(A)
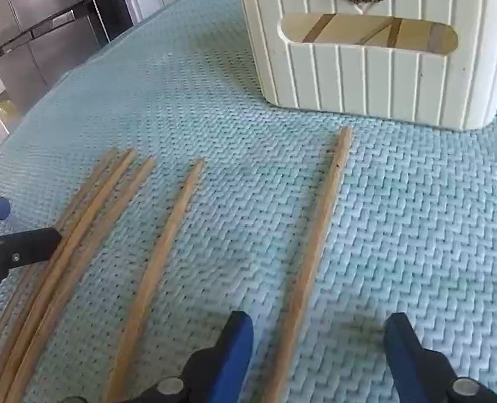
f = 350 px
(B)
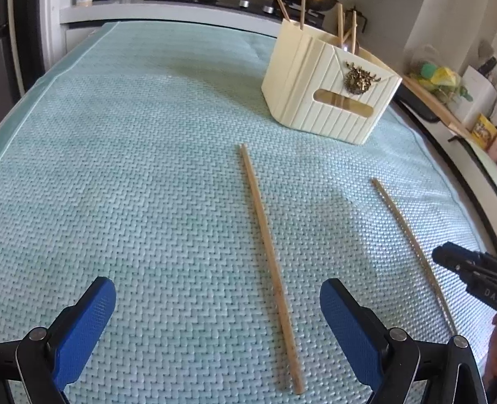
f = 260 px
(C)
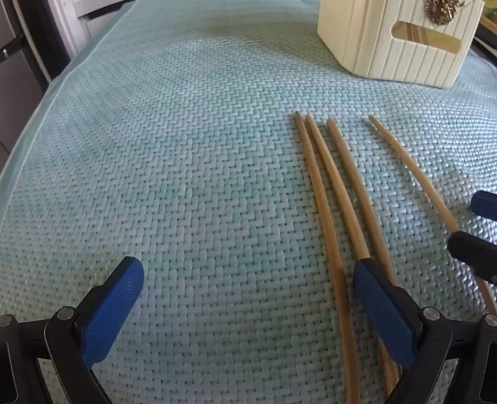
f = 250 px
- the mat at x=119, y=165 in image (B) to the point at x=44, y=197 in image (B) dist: 7.6 cm
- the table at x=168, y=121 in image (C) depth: 18.0 cm
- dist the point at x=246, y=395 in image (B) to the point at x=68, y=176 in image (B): 22.5 cm
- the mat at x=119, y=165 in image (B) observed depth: 21.0 cm
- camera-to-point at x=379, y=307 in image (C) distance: 8.3 cm
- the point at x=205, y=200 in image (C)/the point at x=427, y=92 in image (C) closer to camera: the point at x=205, y=200 in image (C)
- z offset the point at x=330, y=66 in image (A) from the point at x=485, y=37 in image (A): 5.8 cm
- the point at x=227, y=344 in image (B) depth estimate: 14.3 cm
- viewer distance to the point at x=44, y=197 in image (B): 16.5 cm
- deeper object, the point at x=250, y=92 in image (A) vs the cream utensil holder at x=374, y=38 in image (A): the point at x=250, y=92 in image (A)
